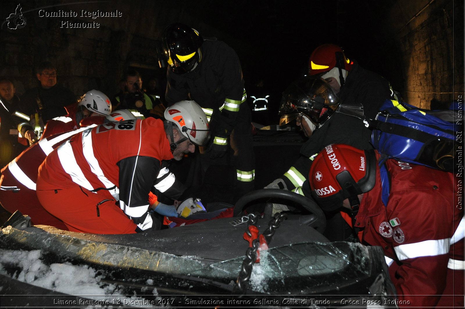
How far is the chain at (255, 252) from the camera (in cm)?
124.3
